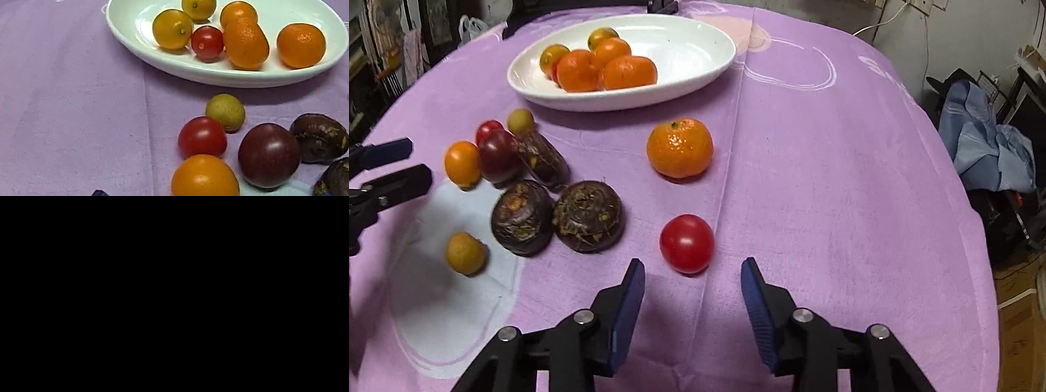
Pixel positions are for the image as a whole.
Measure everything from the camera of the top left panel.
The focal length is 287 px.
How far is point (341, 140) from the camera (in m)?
0.171
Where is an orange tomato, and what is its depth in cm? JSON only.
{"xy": [205, 187], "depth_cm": 14.4}
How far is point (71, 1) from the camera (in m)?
0.315
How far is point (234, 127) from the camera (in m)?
0.199
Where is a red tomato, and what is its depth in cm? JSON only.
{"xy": [202, 137], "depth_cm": 17.2}
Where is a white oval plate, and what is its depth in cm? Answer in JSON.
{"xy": [131, 24], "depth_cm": 27.7}
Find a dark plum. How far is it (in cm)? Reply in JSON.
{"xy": [269, 155], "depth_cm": 15.9}
